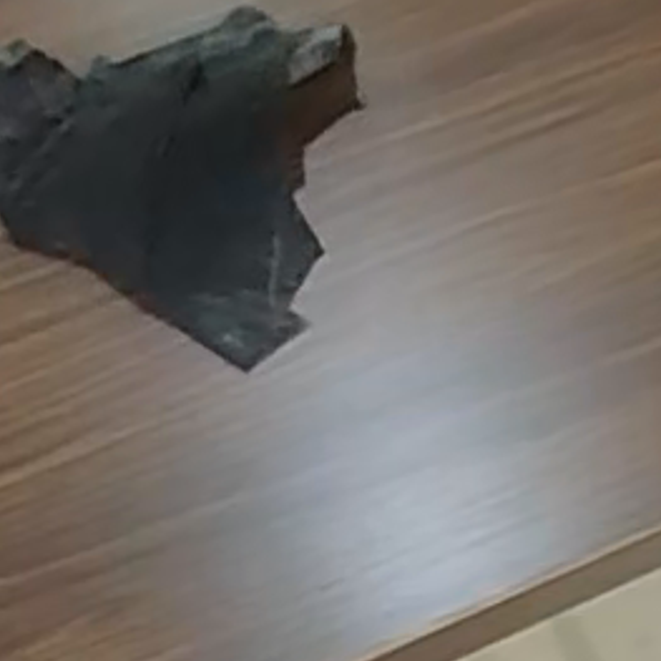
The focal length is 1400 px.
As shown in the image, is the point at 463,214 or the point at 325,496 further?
the point at 463,214

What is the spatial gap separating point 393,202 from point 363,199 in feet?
0.046

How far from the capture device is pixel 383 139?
0.680m

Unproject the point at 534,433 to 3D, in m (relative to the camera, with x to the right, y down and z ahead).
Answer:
(0.084, 0.042, 0.571)

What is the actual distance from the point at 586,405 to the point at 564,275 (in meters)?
0.072

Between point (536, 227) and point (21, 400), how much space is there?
0.242m

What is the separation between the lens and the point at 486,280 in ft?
2.046

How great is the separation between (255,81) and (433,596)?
0.859 feet

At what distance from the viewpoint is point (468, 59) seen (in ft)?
2.311

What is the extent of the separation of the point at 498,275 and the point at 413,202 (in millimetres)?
60

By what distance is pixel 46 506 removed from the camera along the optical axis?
1.913 feet

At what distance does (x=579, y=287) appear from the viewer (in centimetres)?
61.7

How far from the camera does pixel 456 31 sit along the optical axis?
2.359ft

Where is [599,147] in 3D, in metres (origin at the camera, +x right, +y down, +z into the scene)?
(0.127, -0.086, 0.664)

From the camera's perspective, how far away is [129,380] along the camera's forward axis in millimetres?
613

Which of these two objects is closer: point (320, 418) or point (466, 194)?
point (320, 418)

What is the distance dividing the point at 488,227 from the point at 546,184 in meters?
0.037

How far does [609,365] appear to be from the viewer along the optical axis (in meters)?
0.590

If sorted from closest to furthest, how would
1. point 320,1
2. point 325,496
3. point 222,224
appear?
1. point 325,496
2. point 222,224
3. point 320,1

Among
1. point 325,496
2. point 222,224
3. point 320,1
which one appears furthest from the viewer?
point 320,1

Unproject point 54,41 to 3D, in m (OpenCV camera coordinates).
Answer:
(-0.143, -0.149, 0.751)

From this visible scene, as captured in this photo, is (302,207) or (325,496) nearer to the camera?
(325,496)

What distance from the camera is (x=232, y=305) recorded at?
0.627m
